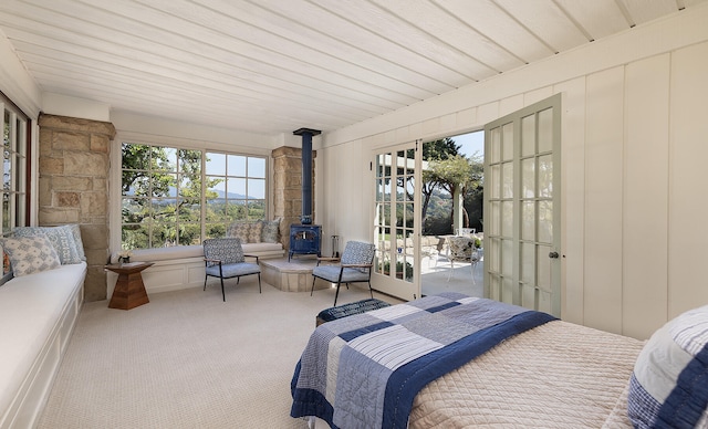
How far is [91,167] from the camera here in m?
4.15

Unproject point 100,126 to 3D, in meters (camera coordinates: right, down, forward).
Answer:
(-3.40, -1.18, 4.16)

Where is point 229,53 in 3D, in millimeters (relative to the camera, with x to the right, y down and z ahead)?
(-1115, -1442, 2787)

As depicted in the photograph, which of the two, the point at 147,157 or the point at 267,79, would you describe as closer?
the point at 267,79

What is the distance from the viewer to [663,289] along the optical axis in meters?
2.26

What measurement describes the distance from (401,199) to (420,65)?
1869 millimetres

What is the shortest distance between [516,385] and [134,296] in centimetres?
449

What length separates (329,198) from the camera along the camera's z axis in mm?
5914

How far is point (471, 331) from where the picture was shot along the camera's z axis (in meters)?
1.68

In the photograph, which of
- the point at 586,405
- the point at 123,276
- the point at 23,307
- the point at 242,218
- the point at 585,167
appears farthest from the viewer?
the point at 242,218

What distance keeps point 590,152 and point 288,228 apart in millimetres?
4603

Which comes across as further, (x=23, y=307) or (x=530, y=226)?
(x=530, y=226)

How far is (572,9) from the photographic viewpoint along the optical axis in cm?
216

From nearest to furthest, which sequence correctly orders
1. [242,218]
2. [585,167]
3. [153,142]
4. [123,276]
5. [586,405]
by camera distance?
[586,405], [585,167], [123,276], [153,142], [242,218]

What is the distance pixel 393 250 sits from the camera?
4562 mm

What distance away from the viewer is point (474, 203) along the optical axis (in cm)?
1018

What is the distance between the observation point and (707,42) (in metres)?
2.09

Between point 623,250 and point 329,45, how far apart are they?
2.89m

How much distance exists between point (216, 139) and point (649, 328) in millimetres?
5997

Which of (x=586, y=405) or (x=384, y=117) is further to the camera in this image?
(x=384, y=117)

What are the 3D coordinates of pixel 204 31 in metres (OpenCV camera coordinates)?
(-1.17, -1.43, 2.43)

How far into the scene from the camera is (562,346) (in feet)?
5.14

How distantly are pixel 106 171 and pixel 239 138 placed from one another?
2.09 m
